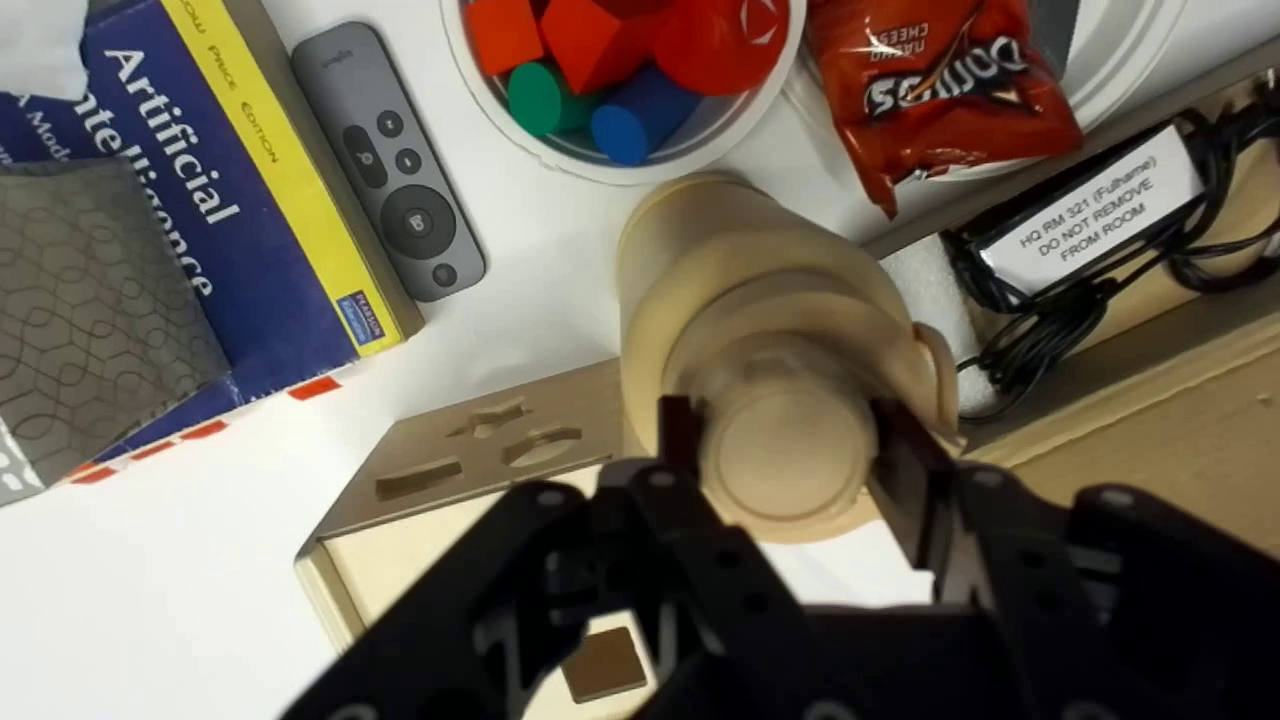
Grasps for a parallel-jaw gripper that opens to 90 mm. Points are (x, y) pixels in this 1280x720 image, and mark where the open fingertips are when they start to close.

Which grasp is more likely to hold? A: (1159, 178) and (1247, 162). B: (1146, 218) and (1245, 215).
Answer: A

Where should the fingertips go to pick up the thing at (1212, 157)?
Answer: [[1172, 175], [1233, 166]]

